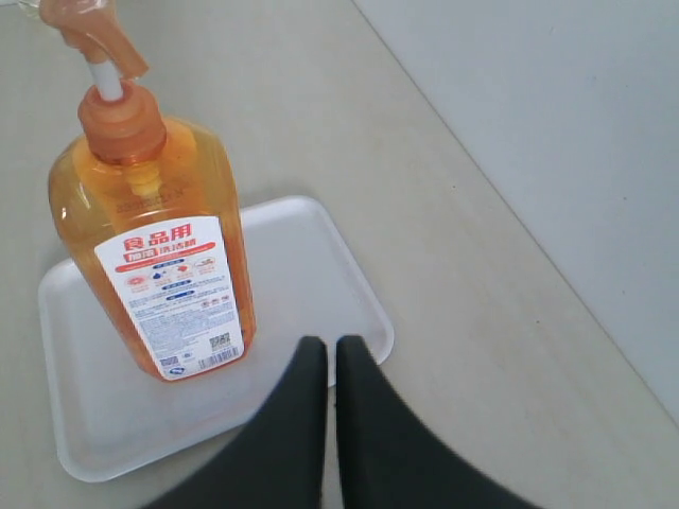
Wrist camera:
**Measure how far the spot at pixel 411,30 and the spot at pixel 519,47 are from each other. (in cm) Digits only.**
21.5

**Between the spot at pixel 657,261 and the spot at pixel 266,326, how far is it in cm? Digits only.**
31.2

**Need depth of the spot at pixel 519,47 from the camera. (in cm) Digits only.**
48.9

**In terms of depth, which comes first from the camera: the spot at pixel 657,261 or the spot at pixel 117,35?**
spot at pixel 117,35

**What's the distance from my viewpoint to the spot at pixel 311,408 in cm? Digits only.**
8.4

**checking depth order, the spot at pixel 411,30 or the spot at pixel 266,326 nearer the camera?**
spot at pixel 266,326

